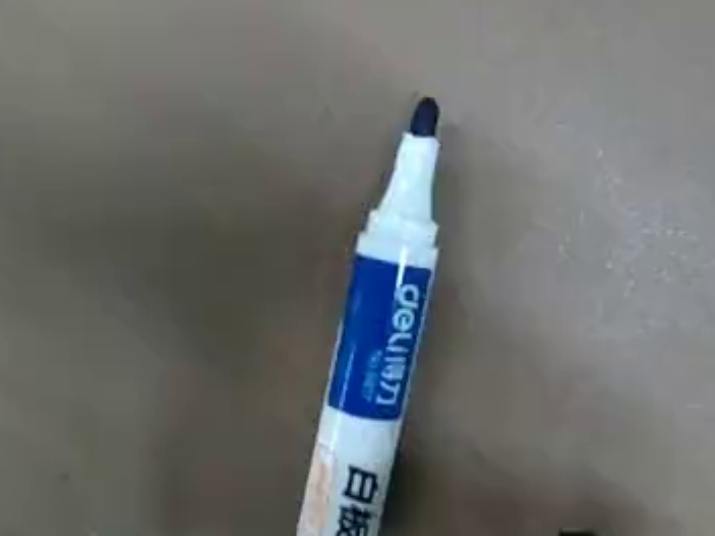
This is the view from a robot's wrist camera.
**Question:** What is the distance between the camera and point <555, 94> in cm?
**Answer:** 15

**Question:** Please estimate how far the marker @ <364, 431> lies from point <25, 68>. (Unit: cm)
**Answer:** 10

**Question:** Say the depth of the marker @ <364, 431>. (Unit: cm)
**Answer:** 14

**Question:** Please determine how far apart point <590, 455> and point <675, 378> are. (Unit: cm)
**Answer:** 2

**Question:** How far from the camera would you say point <590, 455> is in cm?
**Answer:** 15

